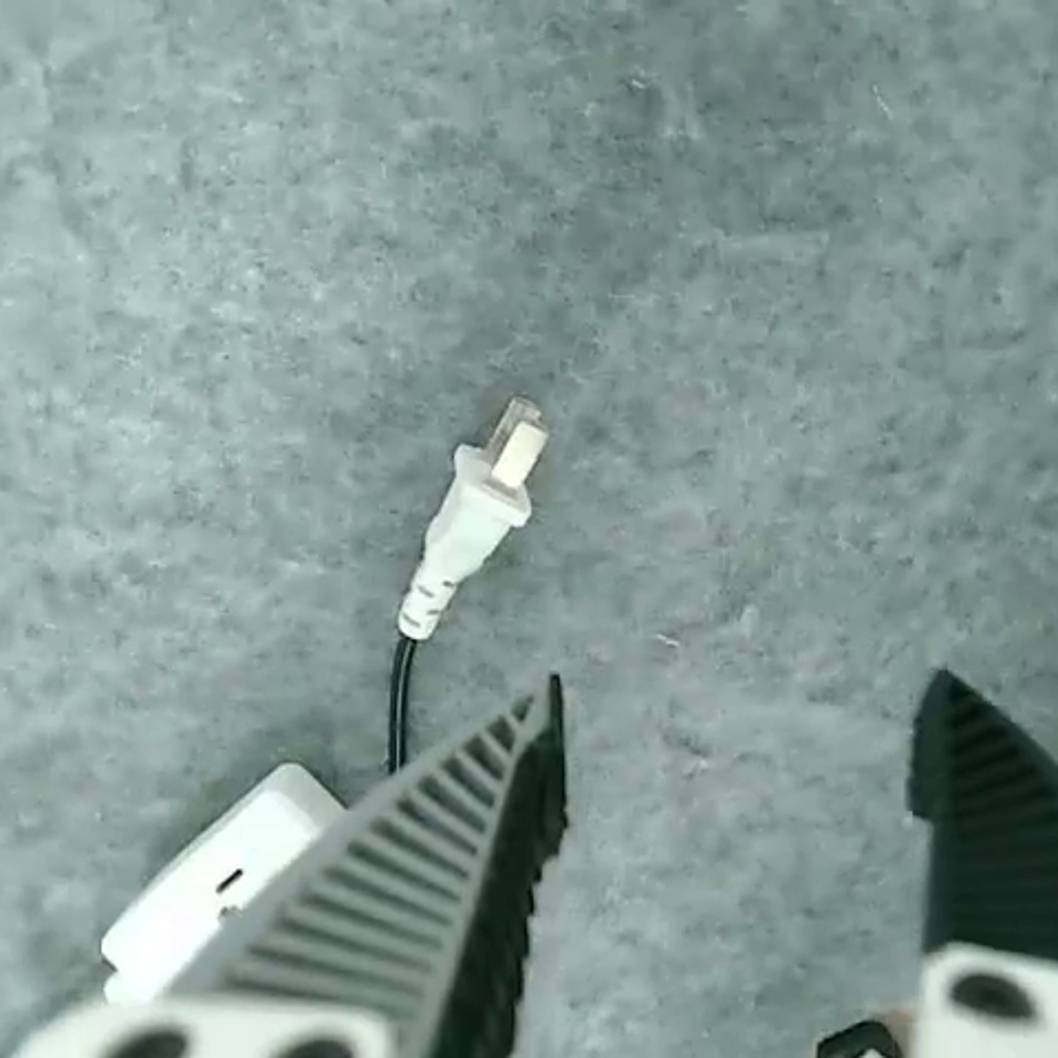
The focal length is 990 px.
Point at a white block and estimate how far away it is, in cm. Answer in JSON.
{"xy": [206, 884], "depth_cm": 20.1}
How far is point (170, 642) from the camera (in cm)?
21.2
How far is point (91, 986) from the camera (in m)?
0.223
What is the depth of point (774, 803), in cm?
23.3
